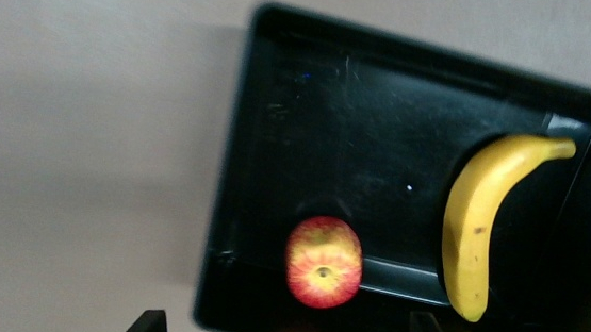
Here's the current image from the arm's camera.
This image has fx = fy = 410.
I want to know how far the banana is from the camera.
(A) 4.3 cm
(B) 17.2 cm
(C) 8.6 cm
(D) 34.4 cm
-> (D)
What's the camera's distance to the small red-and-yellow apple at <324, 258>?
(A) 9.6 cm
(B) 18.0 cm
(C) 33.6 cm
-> (C)
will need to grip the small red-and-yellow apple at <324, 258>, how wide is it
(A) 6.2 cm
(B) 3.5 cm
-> (A)
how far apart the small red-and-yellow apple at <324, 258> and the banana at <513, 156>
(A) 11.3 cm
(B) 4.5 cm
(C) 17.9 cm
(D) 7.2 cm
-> (C)
